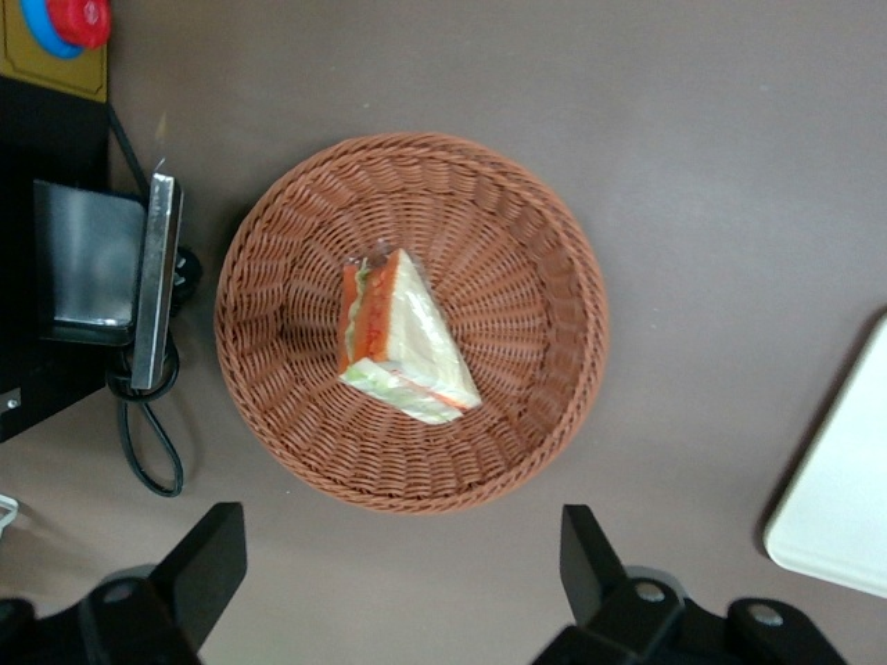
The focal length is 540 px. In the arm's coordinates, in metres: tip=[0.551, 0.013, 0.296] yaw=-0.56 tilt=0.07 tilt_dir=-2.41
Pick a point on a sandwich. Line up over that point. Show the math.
Sandwich: at (402, 338)
Going straight down, the gripper lands at: (433, 344)
Error right in the image: about -0.019 m
Error up in the image: about 0.011 m
Image right, in the arm's axes = (cos(yaw), sin(yaw)) = (cos(-0.56), sin(-0.56)) = (0.847, -0.531)
Image up, in the arm's axes = (-sin(yaw), cos(yaw)) = (0.531, 0.847)
Move = error right * image right + error up * image up = -0.019 * (0.847, -0.531) + 0.011 * (0.531, 0.847) = (-0.010, 0.019) m
New position = tip + move = (0.551, 0.013) + (-0.010, 0.019) = (0.541, 0.032) m
Length of the move = sqrt((-0.010)^2 + 0.019^2) = 0.021 m
Lined up already (within 0.02 m)? 0.021 >= 0.02, so no
